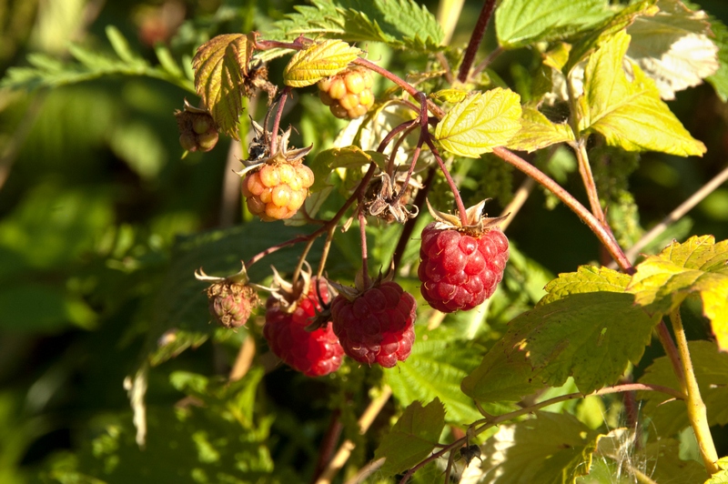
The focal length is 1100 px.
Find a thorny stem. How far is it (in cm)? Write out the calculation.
Position in the image: (693, 398)
Opposite edges: (673, 310), (712, 472)
Apparent span = sqrt((712 - 673)**2 + (472 - 310)**2) = 167 px
Real span ~ 3.1 cm
Distance = focal length * real span / apparent span = 1100 * 3.1 / 167 = 20.4 cm
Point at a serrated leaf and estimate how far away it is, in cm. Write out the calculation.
Position in the image: (629, 105)
Opposite edges: (587, 63), (680, 156)
Apparent span = sqrt((680 - 587)**2 + (156 - 63)**2) = 132 px
Real span ~ 2.8 cm
Distance = focal length * real span / apparent span = 1100 * 2.8 / 132 = 23.3 cm
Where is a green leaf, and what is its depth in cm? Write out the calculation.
Position in the image: (582, 338)
Opposite edges: (506, 346), (652, 329)
Apparent span = sqrt((652 - 506)**2 + (346 - 329)**2) = 147 px
Real span ~ 2.7 cm
Distance = focal length * real span / apparent span = 1100 * 2.7 / 147 = 20.2 cm
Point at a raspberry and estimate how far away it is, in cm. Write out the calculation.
Position in the image: (299, 339)
Opposite edges: (271, 297), (324, 374)
Apparent span = sqrt((324 - 271)**2 + (374 - 297)**2) = 93 px
Real span ~ 2.1 cm
Distance = focal length * real span / apparent span = 1100 * 2.1 / 93 = 24.8 cm
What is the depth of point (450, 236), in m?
0.216
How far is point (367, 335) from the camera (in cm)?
22.0
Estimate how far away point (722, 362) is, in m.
0.230
